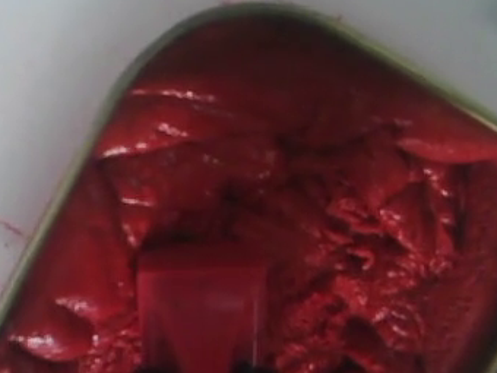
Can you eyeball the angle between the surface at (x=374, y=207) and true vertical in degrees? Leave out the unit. 85
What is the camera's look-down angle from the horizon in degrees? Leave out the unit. 76
